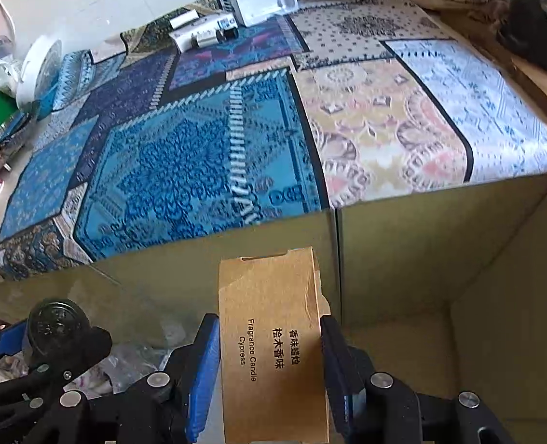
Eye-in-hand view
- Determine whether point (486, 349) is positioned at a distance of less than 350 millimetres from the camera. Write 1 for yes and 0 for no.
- 0
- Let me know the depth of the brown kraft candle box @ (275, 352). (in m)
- 0.100 metres.
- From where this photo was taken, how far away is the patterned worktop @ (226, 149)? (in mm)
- 265 millimetres.
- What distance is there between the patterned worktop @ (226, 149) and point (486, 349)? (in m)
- 0.697 metres.
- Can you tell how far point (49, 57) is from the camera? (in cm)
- 44.7 centimetres.
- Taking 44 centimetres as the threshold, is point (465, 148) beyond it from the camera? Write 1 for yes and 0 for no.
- 0
